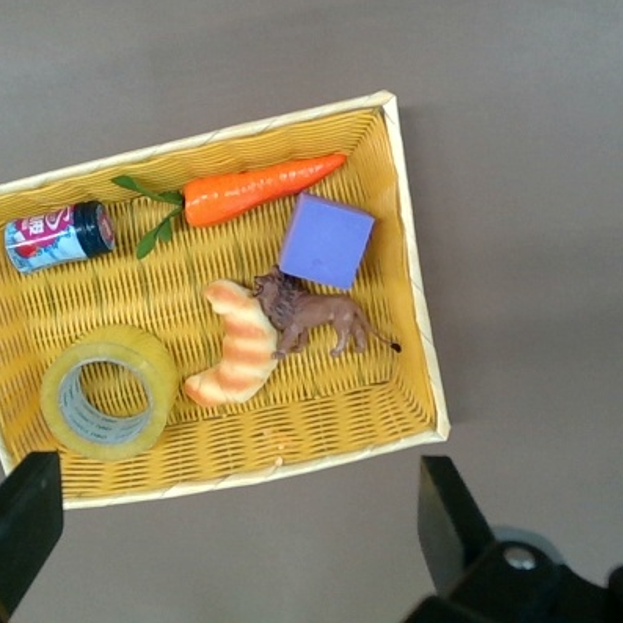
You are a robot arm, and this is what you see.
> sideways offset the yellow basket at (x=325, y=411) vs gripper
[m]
0.050 meters right
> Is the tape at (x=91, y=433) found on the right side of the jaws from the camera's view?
no
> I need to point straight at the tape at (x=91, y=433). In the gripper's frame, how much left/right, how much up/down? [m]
0.159 meters left / 0.149 meters down
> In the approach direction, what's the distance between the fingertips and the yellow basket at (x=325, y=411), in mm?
around 367 millimeters
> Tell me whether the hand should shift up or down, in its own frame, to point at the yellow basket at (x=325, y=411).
down
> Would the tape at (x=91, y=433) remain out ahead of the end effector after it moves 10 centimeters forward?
yes
